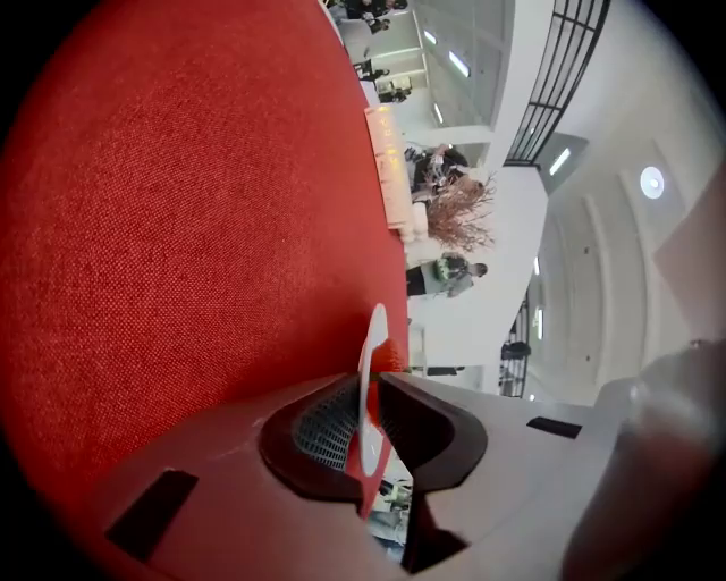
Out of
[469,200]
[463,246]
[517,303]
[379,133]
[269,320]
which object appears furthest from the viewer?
[517,303]

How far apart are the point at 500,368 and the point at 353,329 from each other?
5.758 meters

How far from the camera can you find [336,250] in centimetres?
12.6

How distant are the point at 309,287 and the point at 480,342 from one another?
11.488 feet

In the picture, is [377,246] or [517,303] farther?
[517,303]

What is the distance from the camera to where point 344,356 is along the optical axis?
0.446 ft

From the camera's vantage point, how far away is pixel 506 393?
3.824m

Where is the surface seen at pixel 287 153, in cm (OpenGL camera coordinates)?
(-4.3, 7.2, -7.2)

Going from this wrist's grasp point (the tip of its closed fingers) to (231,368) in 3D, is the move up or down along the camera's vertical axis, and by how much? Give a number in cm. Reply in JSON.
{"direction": "up", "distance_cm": 2.5}

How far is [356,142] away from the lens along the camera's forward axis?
0.578 feet

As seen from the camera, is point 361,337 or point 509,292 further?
point 509,292

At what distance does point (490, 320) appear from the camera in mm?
2685

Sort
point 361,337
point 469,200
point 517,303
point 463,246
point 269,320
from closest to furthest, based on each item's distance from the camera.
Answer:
point 269,320
point 361,337
point 469,200
point 463,246
point 517,303

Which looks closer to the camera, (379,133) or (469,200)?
(379,133)

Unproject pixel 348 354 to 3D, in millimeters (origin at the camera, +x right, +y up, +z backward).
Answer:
(-17, -57, -143)

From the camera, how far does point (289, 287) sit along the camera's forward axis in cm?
7.9

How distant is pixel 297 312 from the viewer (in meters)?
0.085

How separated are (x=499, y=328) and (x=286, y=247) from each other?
142.62 inches

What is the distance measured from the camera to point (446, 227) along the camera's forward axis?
410 mm

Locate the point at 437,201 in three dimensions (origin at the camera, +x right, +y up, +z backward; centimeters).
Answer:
(17.5, 22.3, -39.6)

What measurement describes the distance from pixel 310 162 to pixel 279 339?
10.6cm

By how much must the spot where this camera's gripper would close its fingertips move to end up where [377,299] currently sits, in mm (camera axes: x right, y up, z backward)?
(3, 39, -123)

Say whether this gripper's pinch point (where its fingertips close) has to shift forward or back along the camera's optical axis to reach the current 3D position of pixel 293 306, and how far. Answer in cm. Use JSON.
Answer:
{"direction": "back", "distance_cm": 2.8}

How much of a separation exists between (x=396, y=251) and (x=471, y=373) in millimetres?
5430

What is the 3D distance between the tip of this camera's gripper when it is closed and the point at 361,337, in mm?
64

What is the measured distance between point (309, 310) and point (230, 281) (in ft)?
0.159

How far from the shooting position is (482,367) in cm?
390.1
